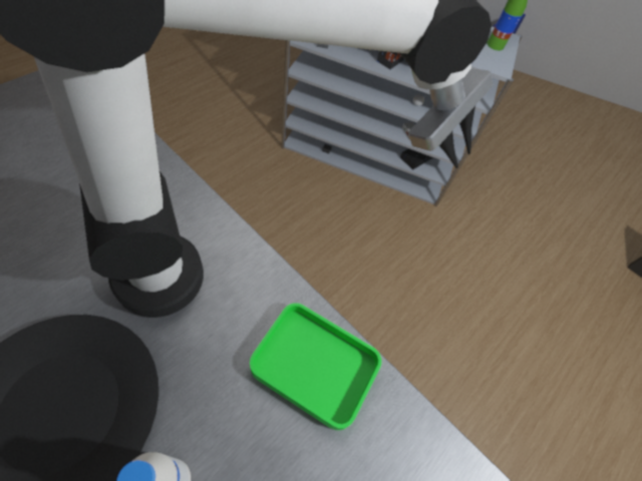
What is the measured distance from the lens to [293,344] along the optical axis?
23.24 inches

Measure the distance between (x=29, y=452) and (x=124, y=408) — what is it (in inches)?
4.36

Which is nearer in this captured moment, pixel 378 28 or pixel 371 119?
pixel 378 28

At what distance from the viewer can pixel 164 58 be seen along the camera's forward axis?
213.9 cm

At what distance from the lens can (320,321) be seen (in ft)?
1.964

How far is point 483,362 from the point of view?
1.469 metres

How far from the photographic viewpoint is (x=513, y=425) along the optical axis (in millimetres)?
1365

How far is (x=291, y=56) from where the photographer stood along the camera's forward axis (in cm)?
227.3

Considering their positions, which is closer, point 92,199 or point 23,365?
point 92,199

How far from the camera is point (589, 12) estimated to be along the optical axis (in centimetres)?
209.7

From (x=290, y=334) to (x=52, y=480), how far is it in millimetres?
328

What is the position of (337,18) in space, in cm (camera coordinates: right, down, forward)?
(1.5, -20.2, 36.8)

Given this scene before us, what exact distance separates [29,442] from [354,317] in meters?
1.121

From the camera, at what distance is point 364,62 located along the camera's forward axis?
1.440m

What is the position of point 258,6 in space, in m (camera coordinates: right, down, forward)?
(-0.049, -0.183, 0.315)

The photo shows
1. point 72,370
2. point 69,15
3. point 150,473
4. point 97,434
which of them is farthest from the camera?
point 72,370

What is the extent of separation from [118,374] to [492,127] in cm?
214.7
